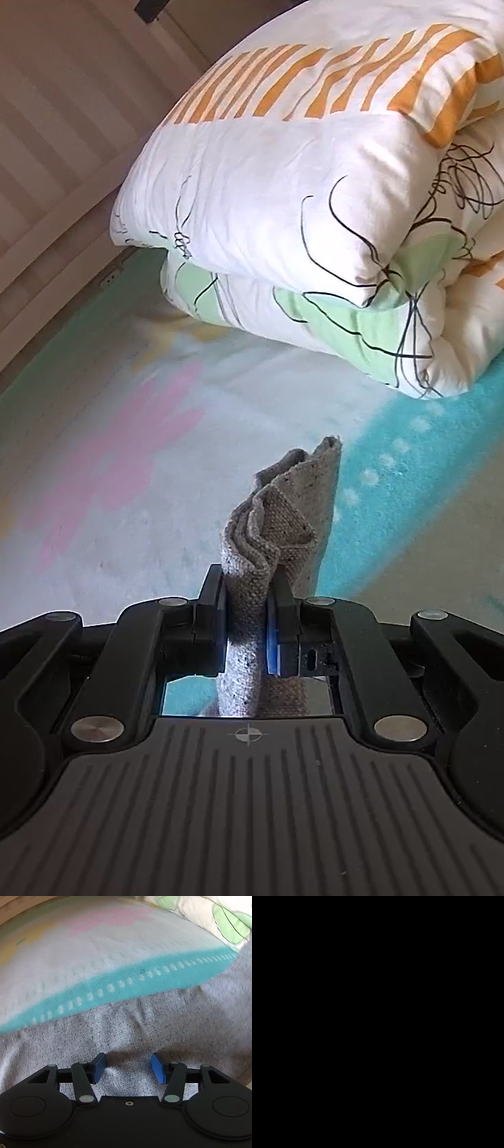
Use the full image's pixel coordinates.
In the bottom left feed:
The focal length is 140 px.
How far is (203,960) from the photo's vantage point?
0.908 feet

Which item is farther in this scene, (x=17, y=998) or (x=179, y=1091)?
(x=17, y=998)

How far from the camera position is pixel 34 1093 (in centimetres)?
5.6

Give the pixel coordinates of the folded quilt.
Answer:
(231, 921)

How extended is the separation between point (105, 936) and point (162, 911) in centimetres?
30.1

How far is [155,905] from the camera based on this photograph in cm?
47.3

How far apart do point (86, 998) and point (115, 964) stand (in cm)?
9.5

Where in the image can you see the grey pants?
(109,1035)

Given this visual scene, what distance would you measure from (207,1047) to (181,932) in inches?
14.15

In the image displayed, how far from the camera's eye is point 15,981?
26.3 cm

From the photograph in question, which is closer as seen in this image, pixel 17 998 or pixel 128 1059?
pixel 128 1059

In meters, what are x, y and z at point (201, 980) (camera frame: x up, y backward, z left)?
(0.080, -0.244, -0.145)

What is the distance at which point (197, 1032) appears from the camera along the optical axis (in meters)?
0.163

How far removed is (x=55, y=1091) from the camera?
0.203 ft

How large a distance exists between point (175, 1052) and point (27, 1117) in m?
0.150

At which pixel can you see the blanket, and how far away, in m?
(55, 960), 0.288 m

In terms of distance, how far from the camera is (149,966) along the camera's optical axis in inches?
10.28

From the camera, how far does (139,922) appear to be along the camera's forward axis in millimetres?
385

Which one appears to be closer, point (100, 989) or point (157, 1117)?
point (157, 1117)

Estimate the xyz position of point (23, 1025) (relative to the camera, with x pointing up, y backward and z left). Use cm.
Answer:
(-0.4, -20.0, 17.3)
